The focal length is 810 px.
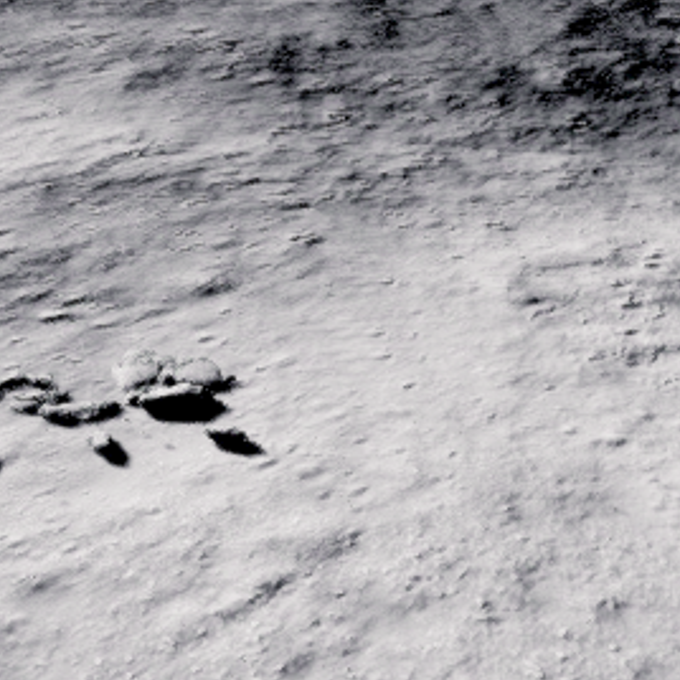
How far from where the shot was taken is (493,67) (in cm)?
4379

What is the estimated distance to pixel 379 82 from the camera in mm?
40743

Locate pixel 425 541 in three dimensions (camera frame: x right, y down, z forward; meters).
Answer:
(1.07, 2.68, 11.93)

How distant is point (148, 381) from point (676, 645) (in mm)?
9625

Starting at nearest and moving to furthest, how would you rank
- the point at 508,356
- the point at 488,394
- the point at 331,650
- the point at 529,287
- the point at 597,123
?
the point at 331,650 → the point at 488,394 → the point at 508,356 → the point at 529,287 → the point at 597,123

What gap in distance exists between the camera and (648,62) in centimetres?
4590

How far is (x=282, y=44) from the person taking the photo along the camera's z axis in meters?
44.6

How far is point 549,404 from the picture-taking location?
16.1 meters

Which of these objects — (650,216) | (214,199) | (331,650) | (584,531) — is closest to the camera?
(331,650)

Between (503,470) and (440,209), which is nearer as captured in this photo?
(503,470)

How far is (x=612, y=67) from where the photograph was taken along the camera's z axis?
147 ft

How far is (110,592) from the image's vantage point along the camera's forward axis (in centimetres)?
1055

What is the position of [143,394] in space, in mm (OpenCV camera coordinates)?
(-3738, 973, 15113)

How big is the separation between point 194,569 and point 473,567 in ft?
12.0

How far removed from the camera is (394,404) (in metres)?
15.8

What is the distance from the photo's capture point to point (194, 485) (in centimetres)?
1288

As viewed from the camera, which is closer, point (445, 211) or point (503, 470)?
point (503, 470)

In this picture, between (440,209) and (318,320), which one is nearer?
(318,320)

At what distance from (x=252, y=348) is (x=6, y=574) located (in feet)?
26.6

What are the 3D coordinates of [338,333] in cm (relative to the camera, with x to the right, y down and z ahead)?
(-12, -24, 1877)

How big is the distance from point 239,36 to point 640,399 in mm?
36149

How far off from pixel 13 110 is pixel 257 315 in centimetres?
2283

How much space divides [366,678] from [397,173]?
916 inches
